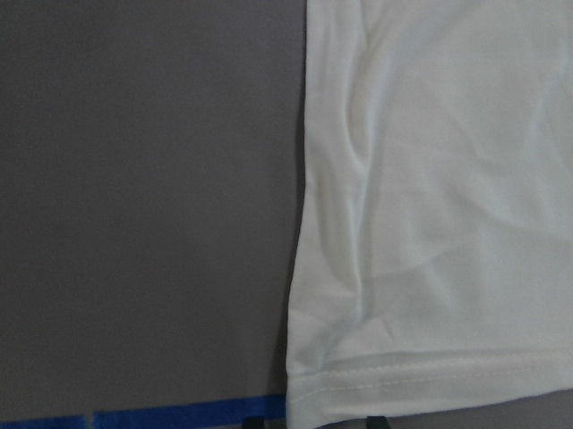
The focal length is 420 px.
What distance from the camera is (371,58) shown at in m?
0.150

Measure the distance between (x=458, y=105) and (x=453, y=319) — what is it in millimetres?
85

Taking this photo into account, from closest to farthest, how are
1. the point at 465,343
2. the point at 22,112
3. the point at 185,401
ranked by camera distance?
the point at 22,112 < the point at 185,401 < the point at 465,343

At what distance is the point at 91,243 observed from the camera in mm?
138

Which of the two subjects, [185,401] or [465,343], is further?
[465,343]

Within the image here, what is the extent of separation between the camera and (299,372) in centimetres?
15.5

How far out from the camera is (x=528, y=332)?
0.177 metres

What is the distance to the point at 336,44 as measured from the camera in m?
0.147

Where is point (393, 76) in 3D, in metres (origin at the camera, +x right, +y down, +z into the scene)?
(0.039, -0.052, 0.153)

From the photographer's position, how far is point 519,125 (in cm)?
16.6

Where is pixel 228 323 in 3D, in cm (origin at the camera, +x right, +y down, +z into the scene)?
(-2.1, 3.8, 15.1)

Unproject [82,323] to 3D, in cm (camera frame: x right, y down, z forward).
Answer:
(-6.9, 3.6, 14.1)

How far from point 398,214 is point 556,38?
96 millimetres

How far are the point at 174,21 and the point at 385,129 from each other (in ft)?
0.269

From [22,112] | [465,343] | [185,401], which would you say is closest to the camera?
[22,112]

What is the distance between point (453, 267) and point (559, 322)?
5.9 cm

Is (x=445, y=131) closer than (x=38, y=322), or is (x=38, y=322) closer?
(x=38, y=322)

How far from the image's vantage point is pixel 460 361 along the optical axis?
0.561 feet

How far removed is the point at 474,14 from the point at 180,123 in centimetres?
11.7

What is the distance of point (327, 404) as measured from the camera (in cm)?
15.9

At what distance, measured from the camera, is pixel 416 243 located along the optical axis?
16.2 cm

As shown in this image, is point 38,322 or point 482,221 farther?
point 482,221

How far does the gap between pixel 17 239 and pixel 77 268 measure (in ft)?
0.066
